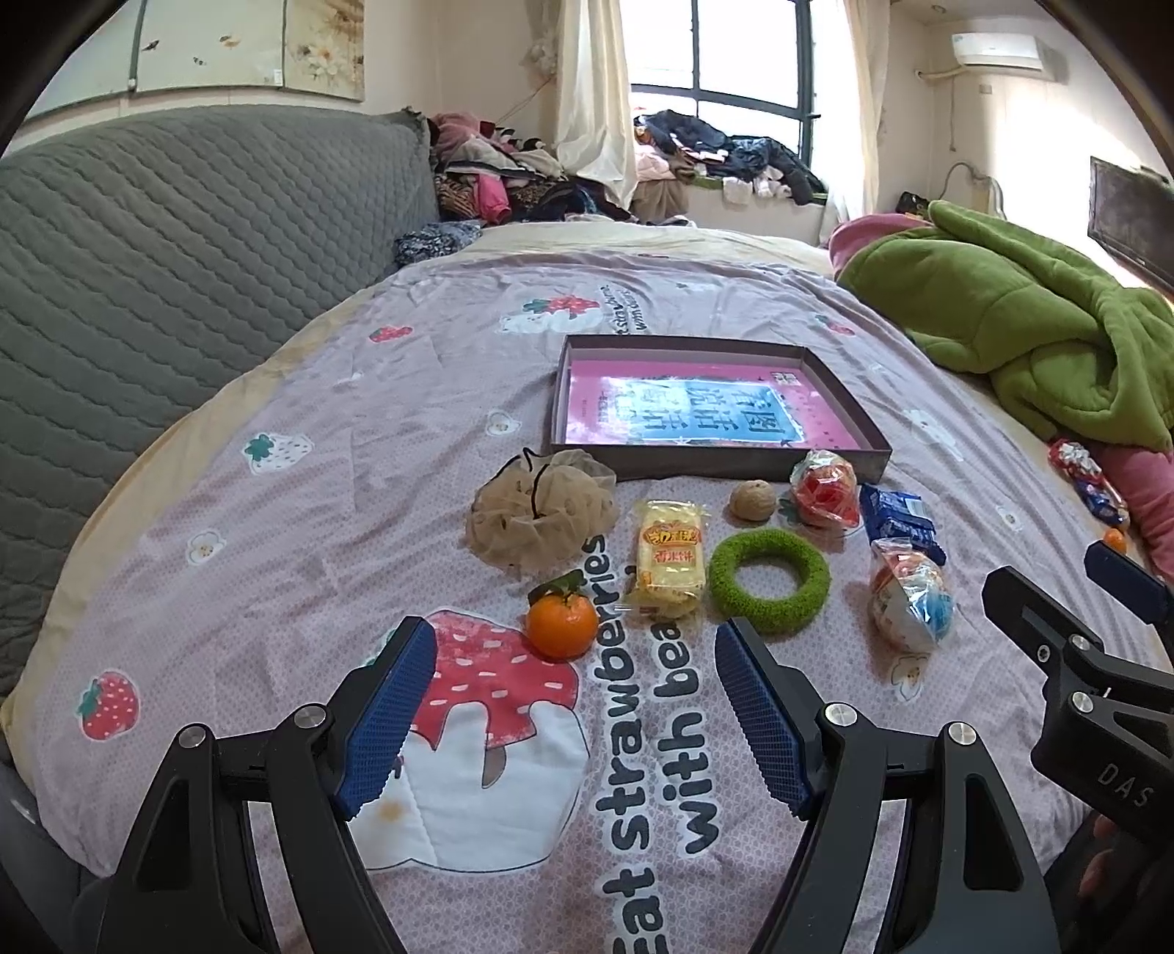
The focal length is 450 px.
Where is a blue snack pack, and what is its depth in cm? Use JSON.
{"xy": [890, 511], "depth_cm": 27.8}
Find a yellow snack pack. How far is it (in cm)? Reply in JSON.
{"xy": [670, 558], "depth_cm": 25.7}
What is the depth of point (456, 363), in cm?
50.9
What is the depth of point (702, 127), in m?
2.24
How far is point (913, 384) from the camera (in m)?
0.49
